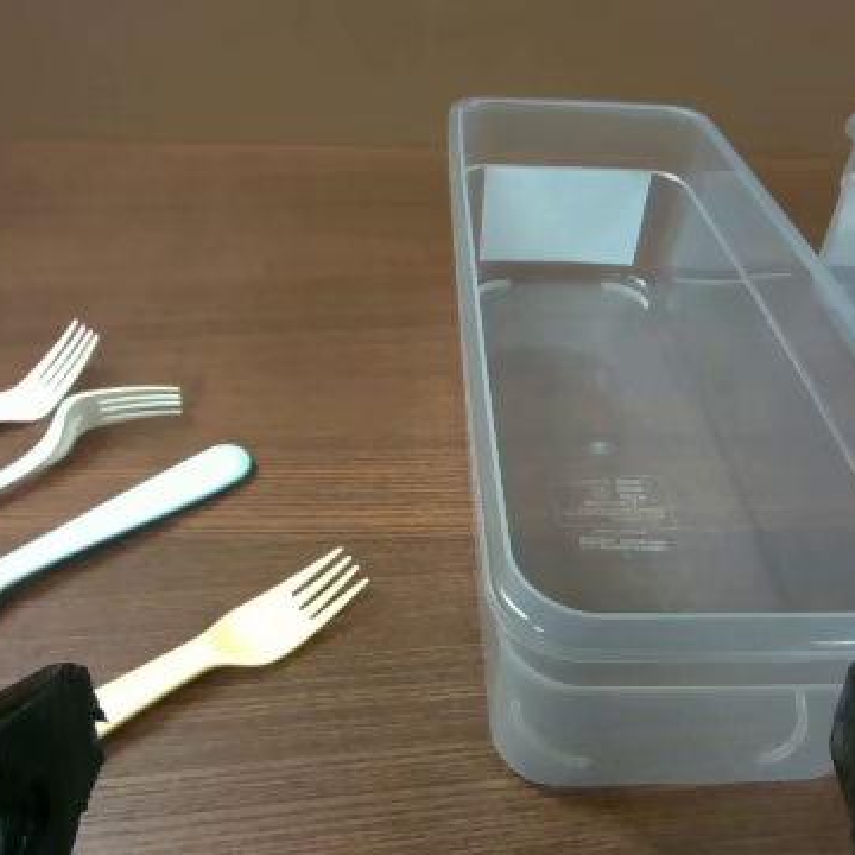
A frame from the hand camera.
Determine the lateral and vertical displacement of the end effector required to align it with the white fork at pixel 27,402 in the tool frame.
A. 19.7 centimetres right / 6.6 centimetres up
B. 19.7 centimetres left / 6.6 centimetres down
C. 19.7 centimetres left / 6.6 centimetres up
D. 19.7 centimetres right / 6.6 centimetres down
B
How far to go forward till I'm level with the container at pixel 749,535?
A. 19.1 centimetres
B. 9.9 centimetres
A
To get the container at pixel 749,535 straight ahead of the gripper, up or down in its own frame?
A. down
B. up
A
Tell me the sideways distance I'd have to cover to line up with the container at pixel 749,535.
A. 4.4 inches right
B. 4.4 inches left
A
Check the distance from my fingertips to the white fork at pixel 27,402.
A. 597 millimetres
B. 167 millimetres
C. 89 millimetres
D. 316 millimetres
D
